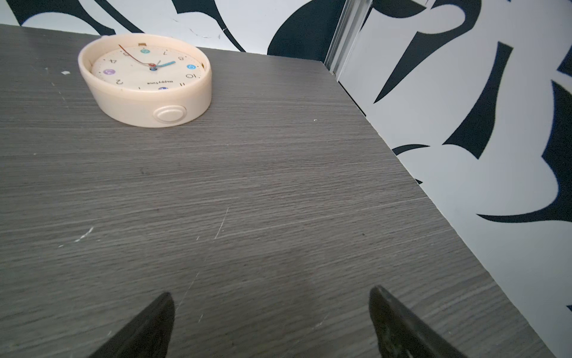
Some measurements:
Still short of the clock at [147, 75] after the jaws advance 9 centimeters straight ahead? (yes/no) Yes.
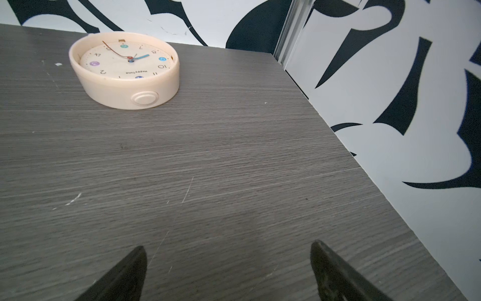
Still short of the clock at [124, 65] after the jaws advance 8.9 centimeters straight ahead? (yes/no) Yes.
